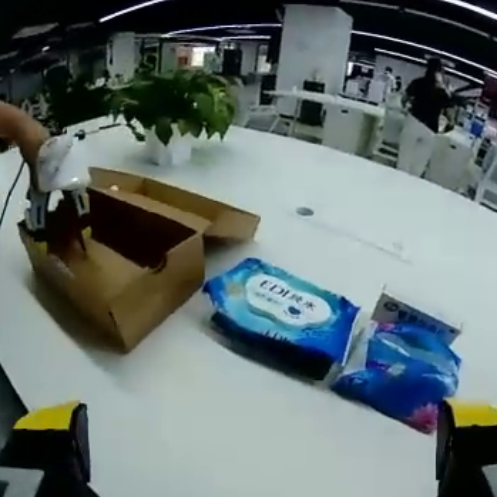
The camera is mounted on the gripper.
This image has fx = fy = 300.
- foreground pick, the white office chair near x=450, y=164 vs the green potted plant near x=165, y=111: the green potted plant
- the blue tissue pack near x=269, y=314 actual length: 17.7 centimetres
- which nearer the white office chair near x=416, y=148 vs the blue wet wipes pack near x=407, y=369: the blue wet wipes pack
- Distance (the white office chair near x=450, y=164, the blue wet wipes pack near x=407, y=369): 284.3 centimetres
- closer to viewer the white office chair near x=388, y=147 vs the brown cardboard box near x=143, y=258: the brown cardboard box
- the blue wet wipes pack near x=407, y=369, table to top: 6.4 centimetres
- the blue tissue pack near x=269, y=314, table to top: 4.6 centimetres
